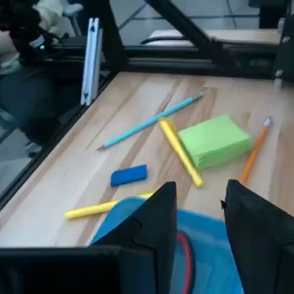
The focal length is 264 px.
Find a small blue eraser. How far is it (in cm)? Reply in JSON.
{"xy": [129, 174], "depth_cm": 34.8}
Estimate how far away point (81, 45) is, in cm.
62.3
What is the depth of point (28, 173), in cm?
39.1
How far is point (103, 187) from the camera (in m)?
0.35
